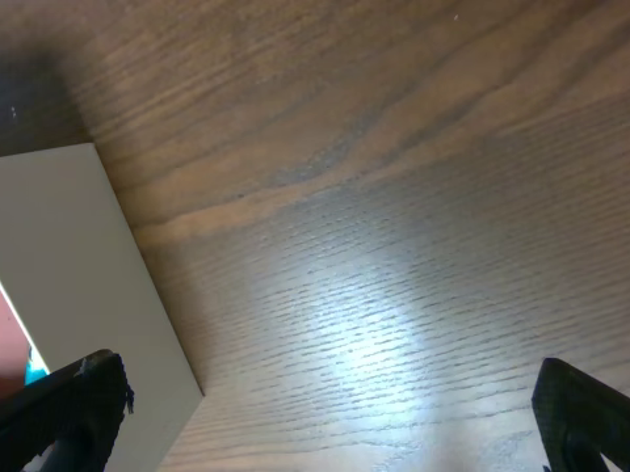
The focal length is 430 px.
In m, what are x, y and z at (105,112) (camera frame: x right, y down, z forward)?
(-0.123, -0.073, 0.252)

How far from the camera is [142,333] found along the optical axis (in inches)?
10.30

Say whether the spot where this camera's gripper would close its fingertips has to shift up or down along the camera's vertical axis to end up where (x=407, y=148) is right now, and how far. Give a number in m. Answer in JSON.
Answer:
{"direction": "up", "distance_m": 0.080}

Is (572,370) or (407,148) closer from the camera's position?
(572,370)

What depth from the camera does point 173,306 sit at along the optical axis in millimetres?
286

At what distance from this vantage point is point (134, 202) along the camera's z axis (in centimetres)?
26.7

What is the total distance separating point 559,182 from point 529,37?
72 millimetres

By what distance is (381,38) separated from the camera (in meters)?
0.209

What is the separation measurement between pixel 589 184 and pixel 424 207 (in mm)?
82

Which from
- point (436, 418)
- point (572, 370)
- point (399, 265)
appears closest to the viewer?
point (572, 370)

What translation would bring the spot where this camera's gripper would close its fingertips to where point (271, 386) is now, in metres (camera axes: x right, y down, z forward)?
(-0.032, 0.068, 0.196)

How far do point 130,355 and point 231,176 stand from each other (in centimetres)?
11.9

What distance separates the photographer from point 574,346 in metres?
0.238

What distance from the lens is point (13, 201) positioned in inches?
7.94

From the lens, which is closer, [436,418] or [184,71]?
[184,71]

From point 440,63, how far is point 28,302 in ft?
0.737

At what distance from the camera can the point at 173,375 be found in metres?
0.281

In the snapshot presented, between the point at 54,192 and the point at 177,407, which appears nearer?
the point at 54,192

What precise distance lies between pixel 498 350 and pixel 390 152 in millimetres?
133

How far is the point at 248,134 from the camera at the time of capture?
0.238 m

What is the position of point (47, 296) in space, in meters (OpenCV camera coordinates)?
(-0.129, 0.029, 0.207)

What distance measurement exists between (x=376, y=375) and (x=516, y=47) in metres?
0.201

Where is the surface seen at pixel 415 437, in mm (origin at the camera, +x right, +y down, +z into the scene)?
(67, 133, 280)

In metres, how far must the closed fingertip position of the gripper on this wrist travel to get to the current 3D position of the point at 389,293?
0.162

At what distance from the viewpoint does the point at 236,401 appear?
0.987 feet

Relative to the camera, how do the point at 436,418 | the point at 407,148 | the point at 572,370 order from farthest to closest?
the point at 436,418 > the point at 407,148 > the point at 572,370

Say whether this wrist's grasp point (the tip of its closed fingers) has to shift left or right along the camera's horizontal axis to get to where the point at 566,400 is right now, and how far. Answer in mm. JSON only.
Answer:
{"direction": "right", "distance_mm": 46}
